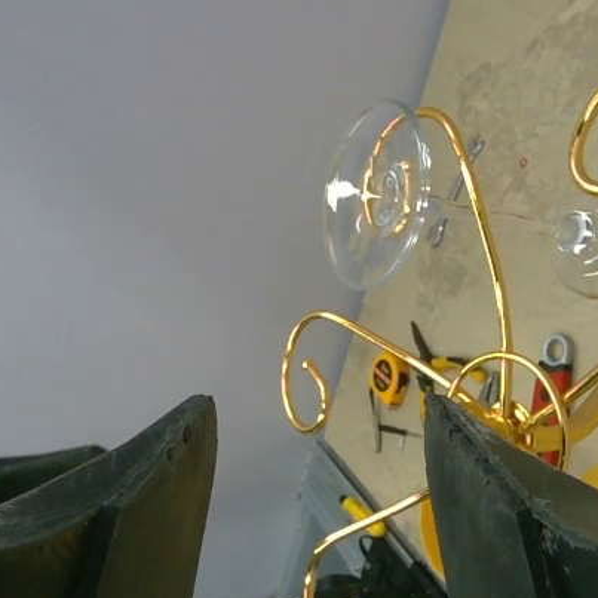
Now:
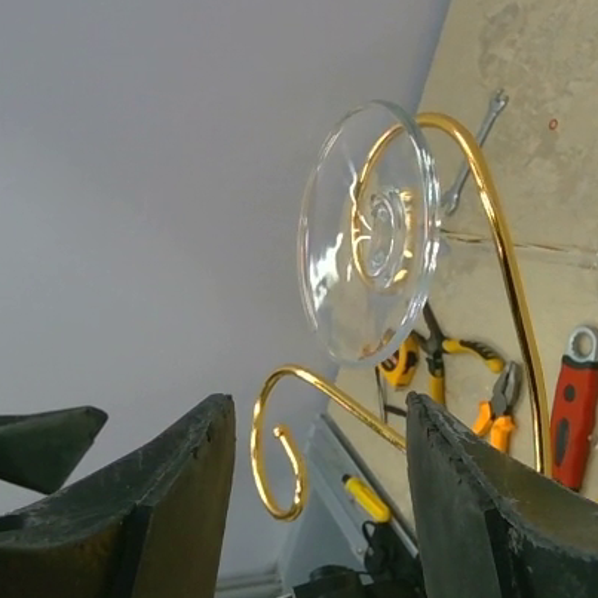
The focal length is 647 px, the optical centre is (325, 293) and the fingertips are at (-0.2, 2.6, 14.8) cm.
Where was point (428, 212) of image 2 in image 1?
[421, 180]
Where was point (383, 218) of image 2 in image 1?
[390, 185]
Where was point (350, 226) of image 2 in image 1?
[365, 188]
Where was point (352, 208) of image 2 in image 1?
[367, 174]
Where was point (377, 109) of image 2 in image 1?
[386, 104]
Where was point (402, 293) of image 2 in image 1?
[401, 238]
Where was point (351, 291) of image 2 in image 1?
[363, 236]
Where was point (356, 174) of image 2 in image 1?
[372, 150]
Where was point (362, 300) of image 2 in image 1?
[372, 244]
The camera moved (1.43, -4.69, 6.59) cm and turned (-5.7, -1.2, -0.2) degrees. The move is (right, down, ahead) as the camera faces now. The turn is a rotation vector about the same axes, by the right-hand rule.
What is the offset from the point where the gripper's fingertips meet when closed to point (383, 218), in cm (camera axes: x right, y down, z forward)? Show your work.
Same point in image 1: (390, 185)
Lens distortion: small
Corrected for the turn = (390, 185) rotated by (5.7, 1.2, 0.2) degrees = (406, 117)
Shift in y = 117 - 218 = -101 px
Pixels from centre = 117 - 293 = -176 px
Depth = (focal length * move down - pixels from centre * move ahead) / shift = (647 * (-4.69) - (-176) * 6.59) / (-101) = (-3034.43 - (-1159.84)) / (-101) = -1874.59 / (-101) = 18.6 cm
Right of the camera = (x - centre x) * depth / focal length = (383 - 325) * 18.6 / 647 = 1.7 cm
Down from the camera = (y - centre y) * depth / focal length = (218 - 293) * 18.6 / 647 = -2.2 cm
Offset = (right, down, depth) - fingertips = (1.7, -2.2, 18.6) - (-0.2, 2.6, 14.8) = (1.9, -4.8, 3.8) cm
Is that point where the fingertips would close? no
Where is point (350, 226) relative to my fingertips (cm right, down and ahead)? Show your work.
Same point in image 1: (365, 188)
Lens distortion: small
Corrected for the turn = (365, 188) rotated by (5.7, 1.2, 0.2) degrees = (380, 121)
Shift in y = 121 - 226 = -105 px
Pixels from centre = 121 - 293 = -172 px
Depth = (focal length * move down - pixels from centre * move ahead) / shift = (647 * (-4.69) - (-172) * 6.59) / (-105) = (-3034.43 - (-1133.48)) / (-105) = -1900.95 / (-105) = 18.1 cm
Right of the camera = (x - centre x) * depth / focal length = (350 - 325) * 18.1 / 647 = 0.7 cm
Down from the camera = (y - centre y) * depth / focal length = (226 - 293) * 18.1 / 647 = -1.9 cm
Offset = (right, down, depth) - fingertips = (0.7, -1.9, 18.1) - (-0.2, 2.6, 14.8) = (0.9, -4.5, 3.3) cm
Is that point where the fingertips would close? no
